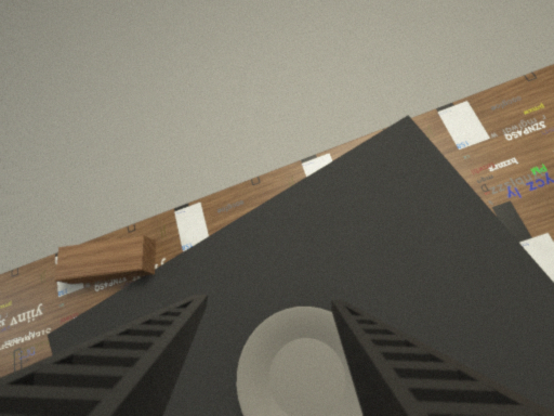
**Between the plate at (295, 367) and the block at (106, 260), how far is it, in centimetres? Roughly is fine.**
26 cm

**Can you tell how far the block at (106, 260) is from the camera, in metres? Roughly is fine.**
0.47 m

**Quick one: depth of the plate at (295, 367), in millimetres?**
413 mm

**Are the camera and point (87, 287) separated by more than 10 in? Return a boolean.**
true

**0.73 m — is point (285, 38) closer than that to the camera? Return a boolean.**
false

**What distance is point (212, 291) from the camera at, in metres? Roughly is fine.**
0.46 m

